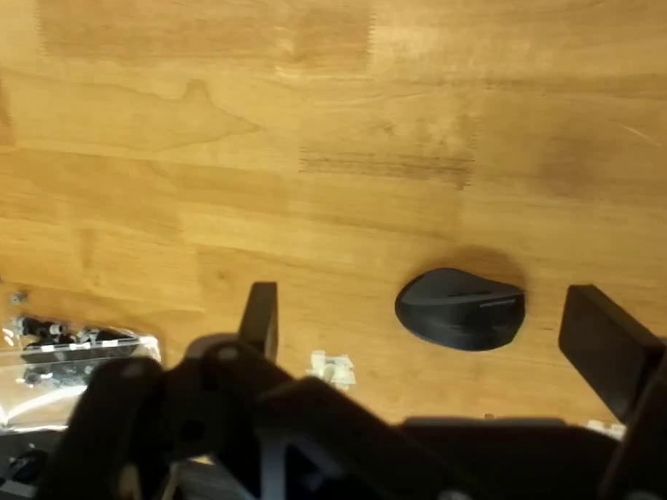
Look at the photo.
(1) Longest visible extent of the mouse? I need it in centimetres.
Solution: Looks like 10.2 cm.
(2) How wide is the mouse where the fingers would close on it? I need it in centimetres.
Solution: Best guess: 6.4 cm.
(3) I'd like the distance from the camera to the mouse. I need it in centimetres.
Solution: It's 42.1 cm away.
